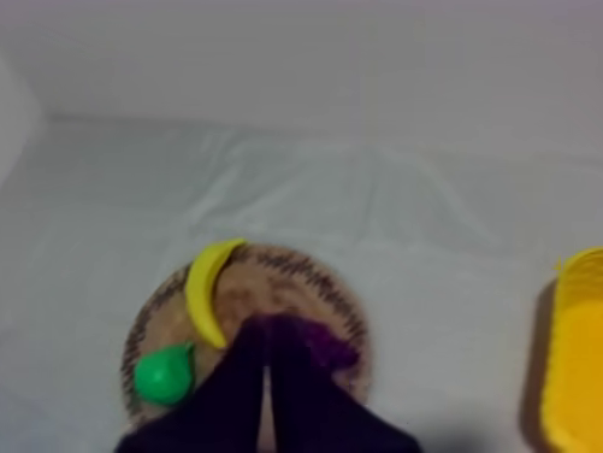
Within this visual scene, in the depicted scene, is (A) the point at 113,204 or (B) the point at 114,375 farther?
(A) the point at 113,204

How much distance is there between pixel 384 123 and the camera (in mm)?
666

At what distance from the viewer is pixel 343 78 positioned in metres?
0.626

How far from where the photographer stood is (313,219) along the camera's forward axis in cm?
62.3

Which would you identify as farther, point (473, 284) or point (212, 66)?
point (212, 66)

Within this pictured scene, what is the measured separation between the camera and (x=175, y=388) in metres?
0.477

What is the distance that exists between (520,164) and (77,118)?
85.0 cm

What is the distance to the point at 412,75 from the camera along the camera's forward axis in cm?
58.4

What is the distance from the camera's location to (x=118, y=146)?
2.654 ft

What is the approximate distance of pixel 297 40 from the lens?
59.5 cm

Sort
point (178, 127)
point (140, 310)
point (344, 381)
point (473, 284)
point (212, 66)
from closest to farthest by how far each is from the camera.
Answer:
point (344, 381)
point (473, 284)
point (140, 310)
point (212, 66)
point (178, 127)

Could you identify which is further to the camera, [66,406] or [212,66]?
[212,66]

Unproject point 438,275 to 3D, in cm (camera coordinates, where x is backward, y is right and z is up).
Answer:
(-53.8, 16.3, -5.8)

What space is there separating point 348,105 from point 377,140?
68 mm

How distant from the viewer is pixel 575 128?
55.2 centimetres

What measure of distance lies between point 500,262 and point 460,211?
89mm

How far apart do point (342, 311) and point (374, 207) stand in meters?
0.157

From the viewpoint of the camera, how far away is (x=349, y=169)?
661 mm

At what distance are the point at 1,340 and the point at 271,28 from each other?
624 mm

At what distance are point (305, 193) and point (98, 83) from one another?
1.525 feet

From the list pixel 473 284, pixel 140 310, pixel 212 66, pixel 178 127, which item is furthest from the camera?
pixel 178 127

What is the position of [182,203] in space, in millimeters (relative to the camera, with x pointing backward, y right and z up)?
(-692, -180, 36)

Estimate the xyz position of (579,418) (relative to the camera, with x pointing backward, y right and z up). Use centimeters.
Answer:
(-40.2, 29.6, -20.2)
